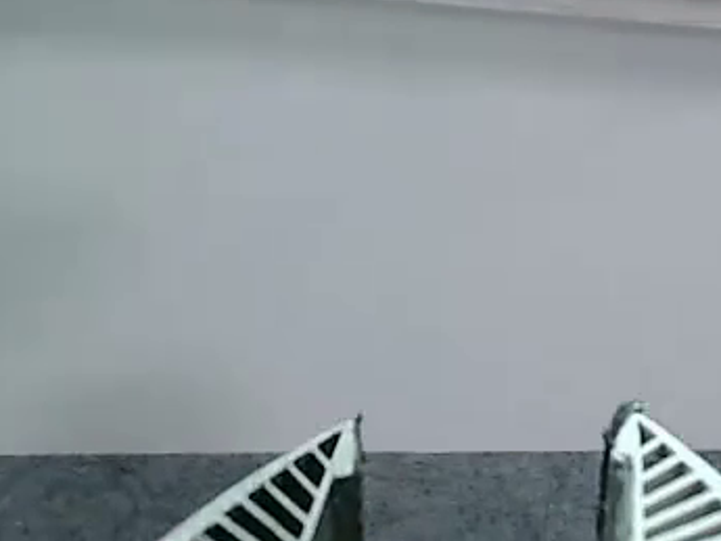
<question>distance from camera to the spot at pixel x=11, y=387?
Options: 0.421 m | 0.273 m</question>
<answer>0.421 m</answer>
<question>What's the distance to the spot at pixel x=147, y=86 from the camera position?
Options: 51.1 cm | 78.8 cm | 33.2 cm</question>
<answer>33.2 cm</answer>
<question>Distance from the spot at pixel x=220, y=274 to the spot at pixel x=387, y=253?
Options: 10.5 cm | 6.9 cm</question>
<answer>6.9 cm</answer>
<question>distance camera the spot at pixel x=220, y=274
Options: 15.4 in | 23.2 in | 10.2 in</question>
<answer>15.4 in</answer>
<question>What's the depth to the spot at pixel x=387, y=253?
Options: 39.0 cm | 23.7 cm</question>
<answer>39.0 cm</answer>
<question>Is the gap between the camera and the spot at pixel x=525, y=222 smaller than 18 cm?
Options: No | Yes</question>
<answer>No</answer>
